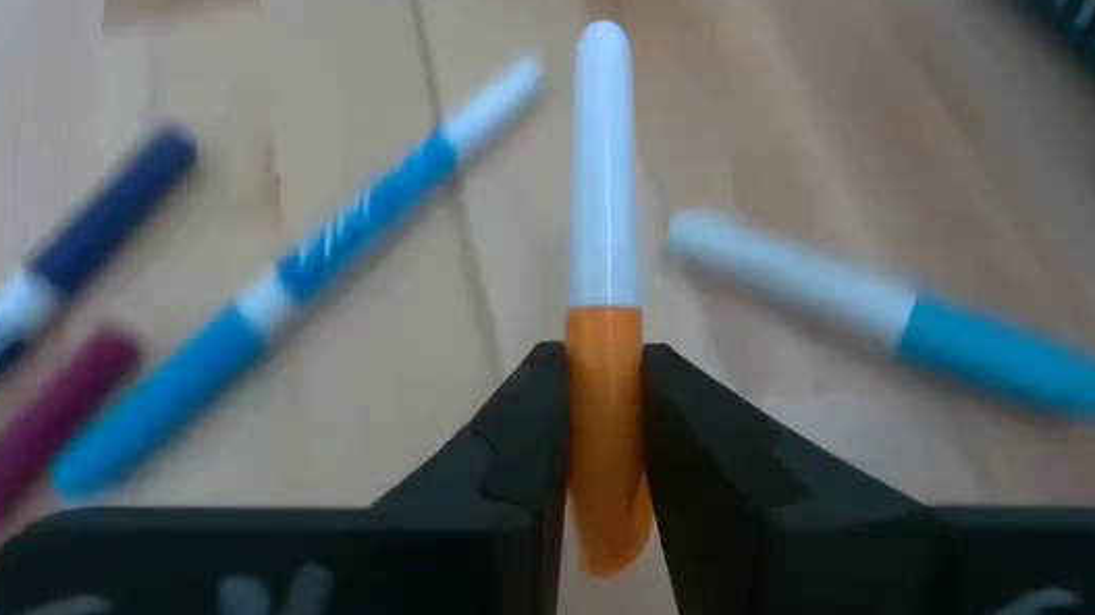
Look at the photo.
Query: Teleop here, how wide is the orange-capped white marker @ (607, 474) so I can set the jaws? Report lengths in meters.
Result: Around 0.010 meters across.
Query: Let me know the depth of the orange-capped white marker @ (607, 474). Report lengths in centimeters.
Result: 9.4 centimeters or so.
